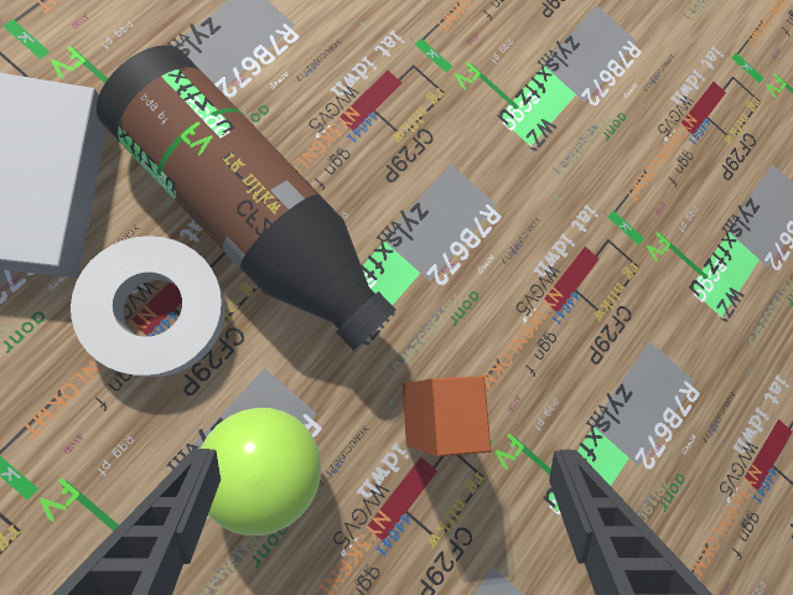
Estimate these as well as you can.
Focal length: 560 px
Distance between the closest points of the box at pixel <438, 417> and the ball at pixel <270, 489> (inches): 1.9
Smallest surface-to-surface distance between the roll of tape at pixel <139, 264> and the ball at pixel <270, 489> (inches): 1.4
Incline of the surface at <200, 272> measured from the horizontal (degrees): 0
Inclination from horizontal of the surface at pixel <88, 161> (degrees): 90
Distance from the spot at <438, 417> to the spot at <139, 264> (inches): 6.4
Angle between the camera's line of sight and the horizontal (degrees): 75
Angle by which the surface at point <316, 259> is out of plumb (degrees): 67
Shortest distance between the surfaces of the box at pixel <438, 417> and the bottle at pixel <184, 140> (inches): 1.3
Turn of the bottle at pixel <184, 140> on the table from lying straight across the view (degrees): 45
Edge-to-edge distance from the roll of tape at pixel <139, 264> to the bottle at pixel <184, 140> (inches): 0.4
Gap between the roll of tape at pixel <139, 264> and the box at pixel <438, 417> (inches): 4.0
